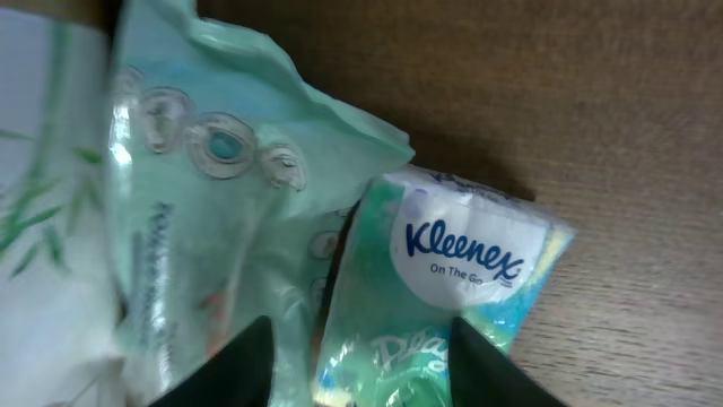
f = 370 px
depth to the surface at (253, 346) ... 3 inches
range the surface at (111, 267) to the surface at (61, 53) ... 3 inches
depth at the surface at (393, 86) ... 4 inches
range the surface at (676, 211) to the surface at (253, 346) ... 5 inches
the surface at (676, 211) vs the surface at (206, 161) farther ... The surface at (676, 211)
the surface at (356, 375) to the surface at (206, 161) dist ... 3 inches
